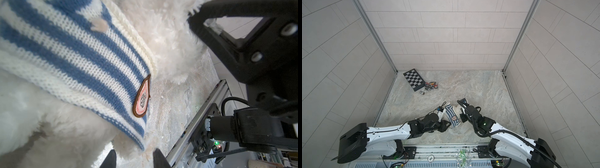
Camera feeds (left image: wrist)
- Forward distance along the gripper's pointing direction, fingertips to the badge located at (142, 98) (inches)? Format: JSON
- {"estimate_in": 1.2}
